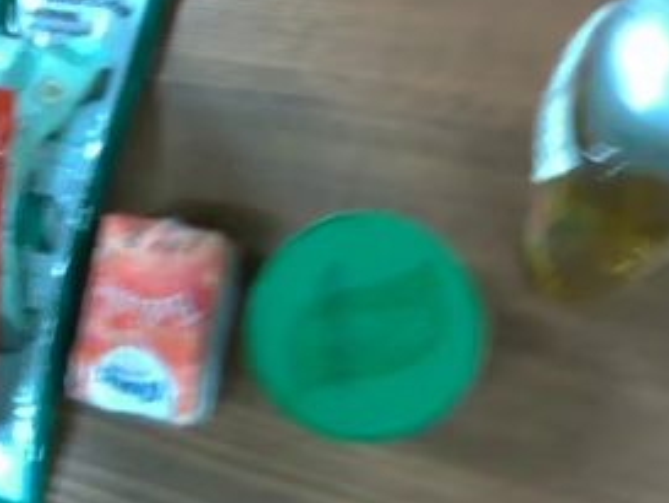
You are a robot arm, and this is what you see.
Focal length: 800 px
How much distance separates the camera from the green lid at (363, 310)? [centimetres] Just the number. 22.3
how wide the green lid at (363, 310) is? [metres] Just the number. 0.066
